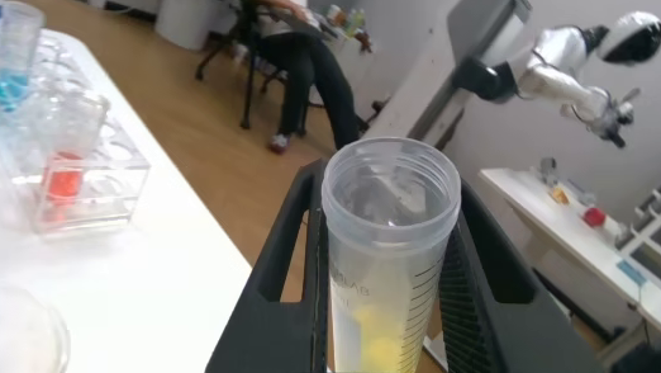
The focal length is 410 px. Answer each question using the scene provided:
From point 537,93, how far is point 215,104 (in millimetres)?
1825

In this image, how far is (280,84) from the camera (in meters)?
3.479

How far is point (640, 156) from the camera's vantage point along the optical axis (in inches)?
96.21

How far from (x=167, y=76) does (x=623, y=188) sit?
114.52 inches

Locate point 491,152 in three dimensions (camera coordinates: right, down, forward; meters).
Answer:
(1.206, -0.249, 3.022)

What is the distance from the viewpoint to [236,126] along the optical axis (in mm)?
2420

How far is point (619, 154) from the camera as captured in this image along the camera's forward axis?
99.09 inches

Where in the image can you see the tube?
(383, 281)

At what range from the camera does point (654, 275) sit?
1426 millimetres

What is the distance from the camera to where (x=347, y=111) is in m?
2.553

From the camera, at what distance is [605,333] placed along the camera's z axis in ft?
8.725

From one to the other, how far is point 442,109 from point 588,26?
147.9 cm

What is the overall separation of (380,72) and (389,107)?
1.648 metres

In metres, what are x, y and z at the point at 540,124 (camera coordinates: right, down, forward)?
(1.458, -0.426, 2.799)

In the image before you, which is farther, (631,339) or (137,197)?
(631,339)

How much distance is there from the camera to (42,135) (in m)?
0.447

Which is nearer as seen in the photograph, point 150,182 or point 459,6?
point 150,182

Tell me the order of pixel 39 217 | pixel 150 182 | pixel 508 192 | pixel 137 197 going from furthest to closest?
pixel 508 192 > pixel 150 182 > pixel 137 197 > pixel 39 217
